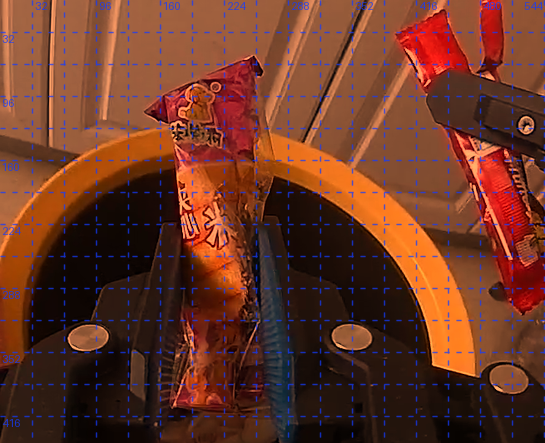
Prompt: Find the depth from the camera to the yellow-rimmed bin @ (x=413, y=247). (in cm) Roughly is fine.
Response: I'd say 33 cm.

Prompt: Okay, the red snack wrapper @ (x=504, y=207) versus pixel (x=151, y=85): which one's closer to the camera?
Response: The red snack wrapper @ (x=504, y=207) is in front.

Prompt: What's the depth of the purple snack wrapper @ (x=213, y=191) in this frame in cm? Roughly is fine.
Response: I'd estimate 12 cm.

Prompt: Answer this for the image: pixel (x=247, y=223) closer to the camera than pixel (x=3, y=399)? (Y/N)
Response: N

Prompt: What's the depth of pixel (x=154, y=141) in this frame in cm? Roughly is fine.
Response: It's 32 cm away.

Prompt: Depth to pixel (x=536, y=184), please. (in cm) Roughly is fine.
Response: 87 cm from the camera.

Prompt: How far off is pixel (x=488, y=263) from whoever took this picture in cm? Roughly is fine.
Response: It's about 104 cm away.

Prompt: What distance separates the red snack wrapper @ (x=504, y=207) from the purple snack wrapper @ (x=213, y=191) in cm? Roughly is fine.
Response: About 9 cm, straight-line.

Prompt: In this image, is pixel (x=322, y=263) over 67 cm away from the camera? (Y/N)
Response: N

